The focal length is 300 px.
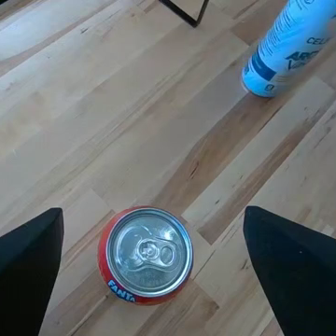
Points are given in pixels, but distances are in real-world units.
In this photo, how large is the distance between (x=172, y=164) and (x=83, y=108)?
123mm

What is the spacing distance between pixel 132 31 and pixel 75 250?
29.3 cm

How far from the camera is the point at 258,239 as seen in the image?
99 mm

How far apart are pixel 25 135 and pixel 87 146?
0.070 m

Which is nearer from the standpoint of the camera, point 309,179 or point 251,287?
point 251,287

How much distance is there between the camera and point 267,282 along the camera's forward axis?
0.313 feet

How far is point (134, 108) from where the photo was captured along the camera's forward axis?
362 millimetres

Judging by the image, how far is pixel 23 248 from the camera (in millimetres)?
71

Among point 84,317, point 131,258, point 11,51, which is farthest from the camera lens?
point 11,51

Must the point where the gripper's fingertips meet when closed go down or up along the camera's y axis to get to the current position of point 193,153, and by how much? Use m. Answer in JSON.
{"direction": "up", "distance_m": 0.037}

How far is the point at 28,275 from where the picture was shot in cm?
7.4

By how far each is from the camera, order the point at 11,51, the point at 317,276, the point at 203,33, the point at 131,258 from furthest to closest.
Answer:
the point at 203,33 → the point at 11,51 → the point at 131,258 → the point at 317,276

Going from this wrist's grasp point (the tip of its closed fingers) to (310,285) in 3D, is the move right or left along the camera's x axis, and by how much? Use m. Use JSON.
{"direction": "right", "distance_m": 0.039}

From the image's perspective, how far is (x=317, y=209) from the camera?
363 millimetres

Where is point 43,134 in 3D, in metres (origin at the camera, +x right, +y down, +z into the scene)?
(-0.141, -0.039, 0.326)

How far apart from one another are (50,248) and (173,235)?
4.56 inches

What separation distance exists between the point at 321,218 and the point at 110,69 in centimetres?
30.2

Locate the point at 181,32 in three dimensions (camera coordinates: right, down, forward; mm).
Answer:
(17, -186, 420)

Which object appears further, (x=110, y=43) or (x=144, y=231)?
(x=110, y=43)

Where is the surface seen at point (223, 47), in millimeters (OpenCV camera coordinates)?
(74, -164, 425)

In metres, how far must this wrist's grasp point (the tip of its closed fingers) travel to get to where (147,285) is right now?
0.088

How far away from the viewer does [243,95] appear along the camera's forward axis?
401 mm

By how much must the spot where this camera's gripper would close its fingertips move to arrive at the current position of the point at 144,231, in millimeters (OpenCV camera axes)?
(-11, 20, 81)

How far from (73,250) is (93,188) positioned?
68 mm

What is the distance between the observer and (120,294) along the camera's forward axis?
0.183 metres

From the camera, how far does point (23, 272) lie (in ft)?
0.233

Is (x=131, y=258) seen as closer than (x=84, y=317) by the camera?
Yes
